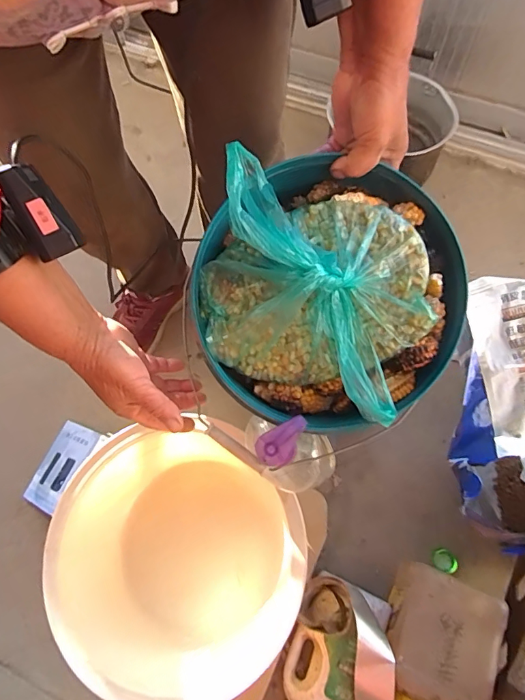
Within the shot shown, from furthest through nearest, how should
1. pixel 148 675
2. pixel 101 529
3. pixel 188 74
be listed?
1. pixel 101 529
2. pixel 148 675
3. pixel 188 74

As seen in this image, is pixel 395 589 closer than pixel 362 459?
Yes

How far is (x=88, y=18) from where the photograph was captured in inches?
10.27

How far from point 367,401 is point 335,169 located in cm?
22.1

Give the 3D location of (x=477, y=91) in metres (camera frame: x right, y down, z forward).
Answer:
(0.504, -0.606, 1.032)

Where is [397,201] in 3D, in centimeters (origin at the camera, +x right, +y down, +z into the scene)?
(13.2, -14.5, 43.1)

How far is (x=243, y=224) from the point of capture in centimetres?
35.2

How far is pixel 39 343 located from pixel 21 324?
0.022 metres

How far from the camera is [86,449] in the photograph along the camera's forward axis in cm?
80.5

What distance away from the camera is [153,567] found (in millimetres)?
690

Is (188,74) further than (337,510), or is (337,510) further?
(337,510)

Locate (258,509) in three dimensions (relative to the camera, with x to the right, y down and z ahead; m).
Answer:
(-0.006, 0.254, 0.703)

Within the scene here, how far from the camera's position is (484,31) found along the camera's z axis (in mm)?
948

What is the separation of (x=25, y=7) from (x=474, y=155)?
1089 mm

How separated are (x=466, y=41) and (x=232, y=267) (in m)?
0.951

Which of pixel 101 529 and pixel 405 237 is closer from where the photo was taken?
pixel 405 237

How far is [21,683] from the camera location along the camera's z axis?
0.702 meters

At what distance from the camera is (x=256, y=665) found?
0.508 m

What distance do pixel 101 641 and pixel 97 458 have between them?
9.38 inches

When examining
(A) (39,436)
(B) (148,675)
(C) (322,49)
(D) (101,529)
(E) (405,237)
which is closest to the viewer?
(E) (405,237)

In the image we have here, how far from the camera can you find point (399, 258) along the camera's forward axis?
1.301ft

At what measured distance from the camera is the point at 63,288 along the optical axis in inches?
14.68

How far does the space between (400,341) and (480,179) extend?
866 millimetres
